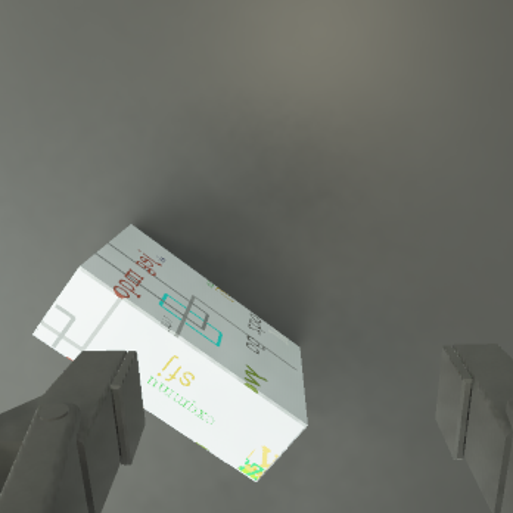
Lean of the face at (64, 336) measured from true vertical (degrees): 90°
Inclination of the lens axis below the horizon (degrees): 76°
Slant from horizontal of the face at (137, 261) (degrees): 90°
